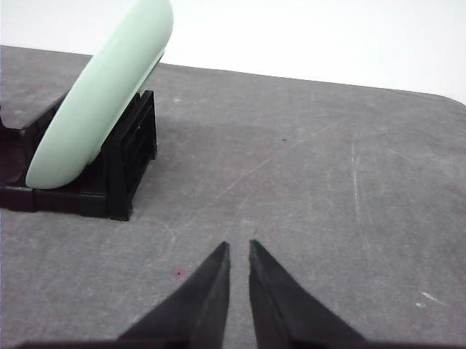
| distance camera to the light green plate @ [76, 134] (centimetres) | 22 |
